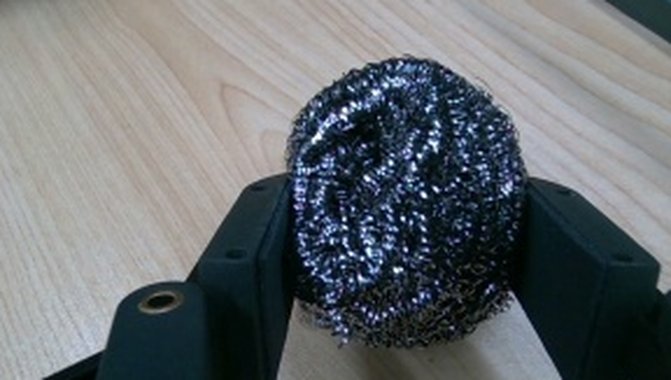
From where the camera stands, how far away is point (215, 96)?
0.190 metres

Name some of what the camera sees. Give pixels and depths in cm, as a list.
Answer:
- steel scourer (406, 199): 8.7 cm

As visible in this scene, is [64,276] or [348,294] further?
[64,276]

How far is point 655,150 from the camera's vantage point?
14.6 cm

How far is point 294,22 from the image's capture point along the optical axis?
8.17 inches

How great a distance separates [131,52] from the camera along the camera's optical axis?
8.38 inches

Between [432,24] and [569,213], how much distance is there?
129 millimetres

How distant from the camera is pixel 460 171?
88 mm

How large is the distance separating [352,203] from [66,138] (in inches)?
5.66

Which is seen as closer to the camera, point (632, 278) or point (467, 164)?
point (632, 278)

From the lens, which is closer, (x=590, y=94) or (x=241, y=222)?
(x=241, y=222)

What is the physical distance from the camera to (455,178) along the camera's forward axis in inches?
3.44

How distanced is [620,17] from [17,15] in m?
0.259

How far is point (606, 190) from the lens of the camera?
0.465 feet

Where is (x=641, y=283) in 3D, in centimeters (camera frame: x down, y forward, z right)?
(1.3, 6.8, 4.3)

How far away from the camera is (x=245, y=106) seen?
0.604ft

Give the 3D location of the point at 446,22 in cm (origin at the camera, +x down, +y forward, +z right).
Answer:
(-6.4, 19.3, 4.3)

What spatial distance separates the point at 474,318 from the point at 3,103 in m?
0.203
